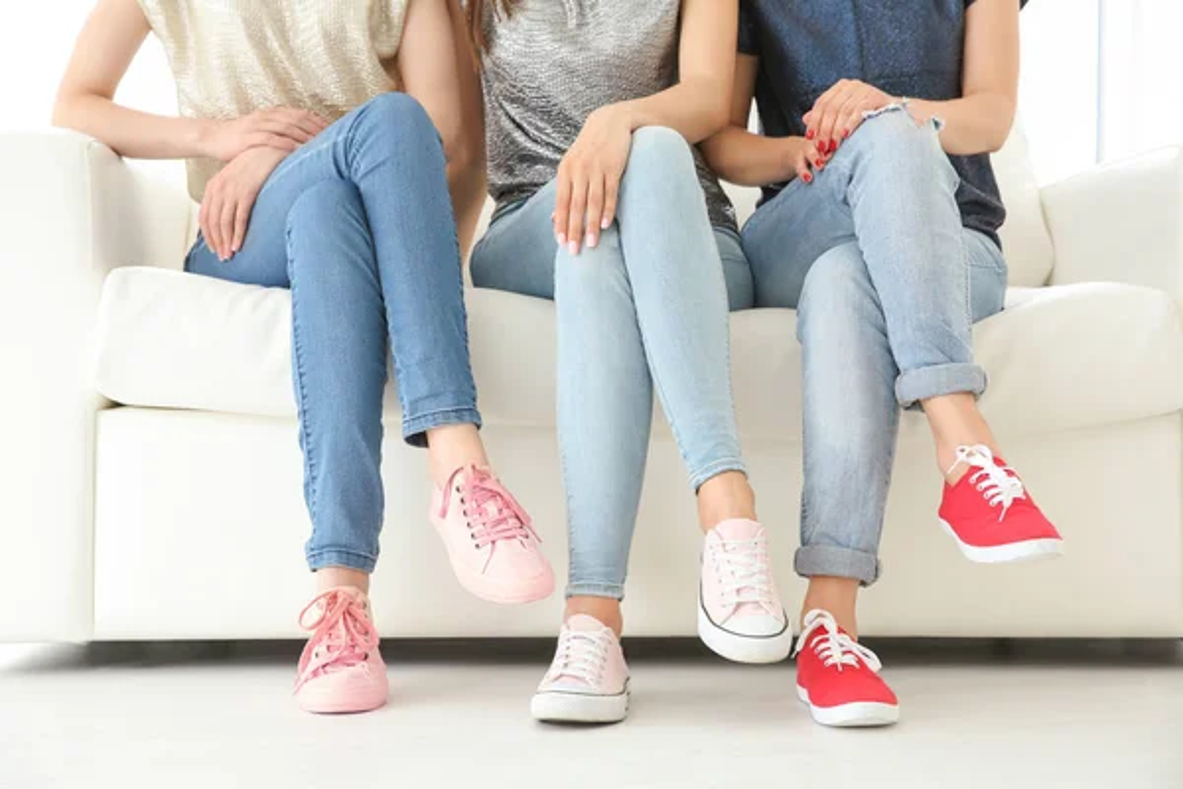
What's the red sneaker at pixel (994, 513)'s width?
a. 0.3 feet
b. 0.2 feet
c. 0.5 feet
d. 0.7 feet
a. 0.3 feet
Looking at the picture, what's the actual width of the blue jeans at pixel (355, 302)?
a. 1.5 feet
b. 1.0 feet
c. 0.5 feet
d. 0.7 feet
b. 1.0 feet
